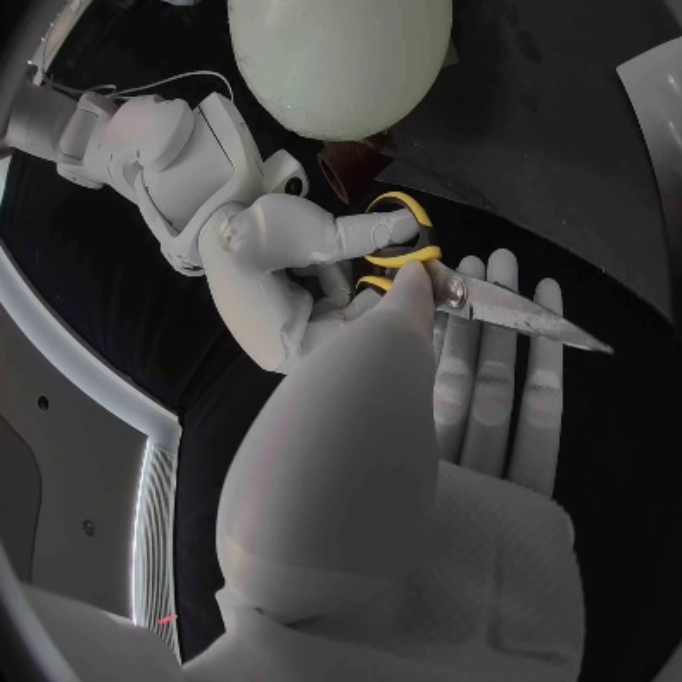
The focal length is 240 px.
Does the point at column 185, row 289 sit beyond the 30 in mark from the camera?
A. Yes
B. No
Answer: A. Yes
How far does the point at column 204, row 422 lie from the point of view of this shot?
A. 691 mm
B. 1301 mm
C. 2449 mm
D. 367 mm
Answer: B. 1301 mm
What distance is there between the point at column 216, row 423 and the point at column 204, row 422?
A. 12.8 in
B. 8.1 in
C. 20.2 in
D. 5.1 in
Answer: B. 8.1 in
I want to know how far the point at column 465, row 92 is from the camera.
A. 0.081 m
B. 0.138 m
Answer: B. 0.138 m
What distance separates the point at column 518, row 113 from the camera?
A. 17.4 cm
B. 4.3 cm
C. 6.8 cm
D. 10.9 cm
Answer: D. 10.9 cm
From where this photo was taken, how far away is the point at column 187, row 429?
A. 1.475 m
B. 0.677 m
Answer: A. 1.475 m
